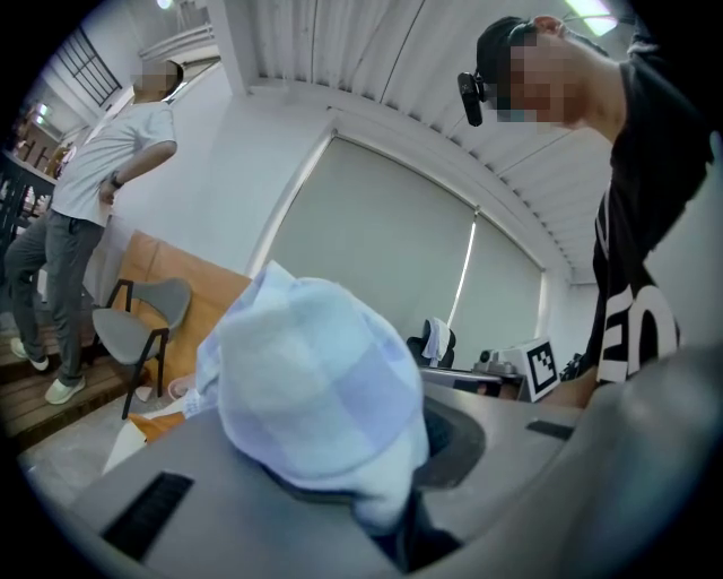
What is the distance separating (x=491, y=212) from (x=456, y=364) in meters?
1.676

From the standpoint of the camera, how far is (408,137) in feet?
3.967

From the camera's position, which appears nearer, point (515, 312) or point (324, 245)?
point (324, 245)

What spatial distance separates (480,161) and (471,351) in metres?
1.958

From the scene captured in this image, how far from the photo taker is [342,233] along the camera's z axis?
1.281 metres

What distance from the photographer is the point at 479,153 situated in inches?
48.37

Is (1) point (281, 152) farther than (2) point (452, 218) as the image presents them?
No

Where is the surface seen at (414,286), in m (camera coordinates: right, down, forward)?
(0.432, -0.010, 1.386)

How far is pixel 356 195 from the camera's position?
131.6 cm

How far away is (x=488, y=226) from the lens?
63.48 inches

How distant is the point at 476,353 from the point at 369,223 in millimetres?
1648

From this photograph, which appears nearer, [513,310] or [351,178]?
[351,178]

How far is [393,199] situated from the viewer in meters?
1.381

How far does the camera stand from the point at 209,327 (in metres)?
0.853

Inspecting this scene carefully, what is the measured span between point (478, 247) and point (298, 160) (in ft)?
6.045

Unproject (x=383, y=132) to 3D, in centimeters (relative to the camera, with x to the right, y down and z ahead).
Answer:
(19.3, -140.1, 122.2)

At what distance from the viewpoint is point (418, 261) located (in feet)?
4.605

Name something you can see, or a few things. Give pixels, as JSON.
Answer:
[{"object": "cloth", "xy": [316, 383]}]
